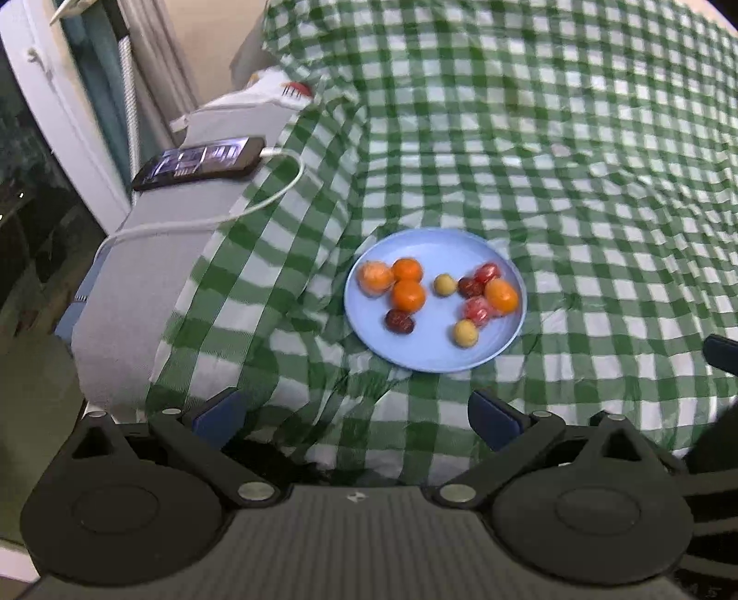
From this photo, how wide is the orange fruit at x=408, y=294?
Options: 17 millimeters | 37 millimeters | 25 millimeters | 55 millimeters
37 millimeters
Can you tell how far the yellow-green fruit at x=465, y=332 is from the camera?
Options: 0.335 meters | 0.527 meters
0.335 meters
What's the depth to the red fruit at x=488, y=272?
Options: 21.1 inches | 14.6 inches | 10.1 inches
14.6 inches
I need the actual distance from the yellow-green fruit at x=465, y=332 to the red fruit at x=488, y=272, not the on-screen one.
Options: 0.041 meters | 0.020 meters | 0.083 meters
0.083 meters
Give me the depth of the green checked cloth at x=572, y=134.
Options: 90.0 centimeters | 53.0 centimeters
53.0 centimeters
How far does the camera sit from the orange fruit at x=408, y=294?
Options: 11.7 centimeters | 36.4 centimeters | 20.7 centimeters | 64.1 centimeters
36.4 centimeters
